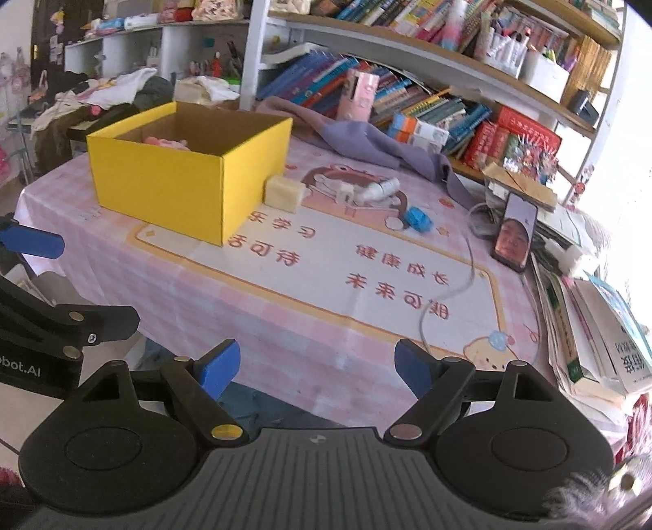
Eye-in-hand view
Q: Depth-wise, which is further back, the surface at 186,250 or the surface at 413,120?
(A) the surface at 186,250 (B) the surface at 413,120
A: B
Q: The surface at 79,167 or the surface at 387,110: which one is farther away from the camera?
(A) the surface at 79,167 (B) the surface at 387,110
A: B
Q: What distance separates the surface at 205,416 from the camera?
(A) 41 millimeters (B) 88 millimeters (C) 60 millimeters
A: C
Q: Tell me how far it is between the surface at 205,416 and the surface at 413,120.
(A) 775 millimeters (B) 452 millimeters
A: A
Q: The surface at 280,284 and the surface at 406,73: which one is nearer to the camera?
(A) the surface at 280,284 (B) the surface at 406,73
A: A
